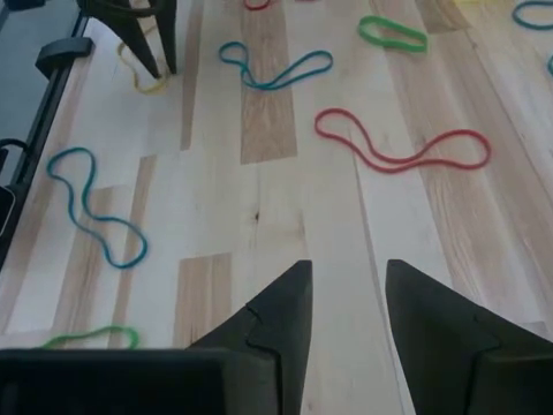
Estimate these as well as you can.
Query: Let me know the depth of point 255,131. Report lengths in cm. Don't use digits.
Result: Thirty-two centimetres.
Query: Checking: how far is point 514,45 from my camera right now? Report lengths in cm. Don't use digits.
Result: Thirty centimetres.
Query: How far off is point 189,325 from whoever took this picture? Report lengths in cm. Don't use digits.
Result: Twenty-five centimetres.
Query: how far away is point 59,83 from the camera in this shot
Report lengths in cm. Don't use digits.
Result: Forty-one centimetres.
